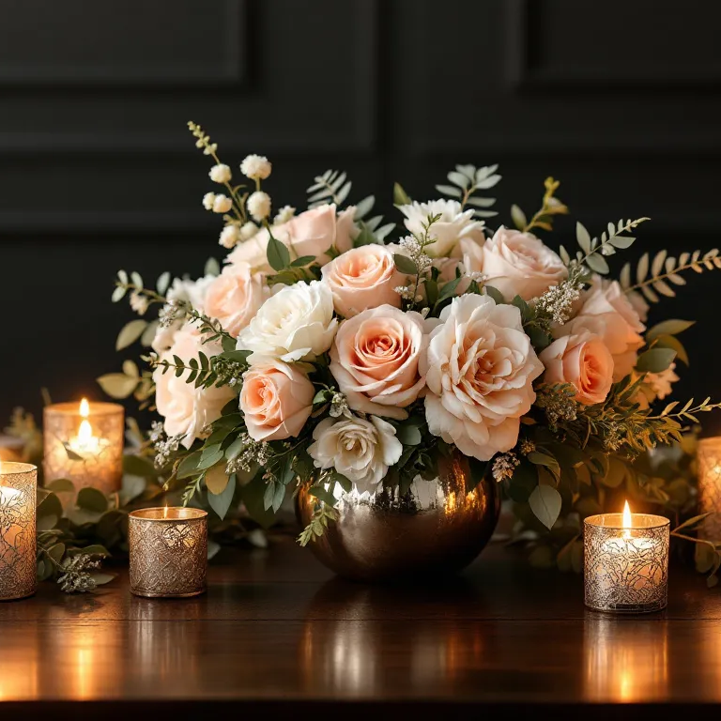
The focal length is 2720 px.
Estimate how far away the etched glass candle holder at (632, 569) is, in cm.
211.0
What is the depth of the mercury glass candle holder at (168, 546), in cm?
214.8
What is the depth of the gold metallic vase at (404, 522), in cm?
216.7
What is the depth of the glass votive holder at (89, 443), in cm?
234.3
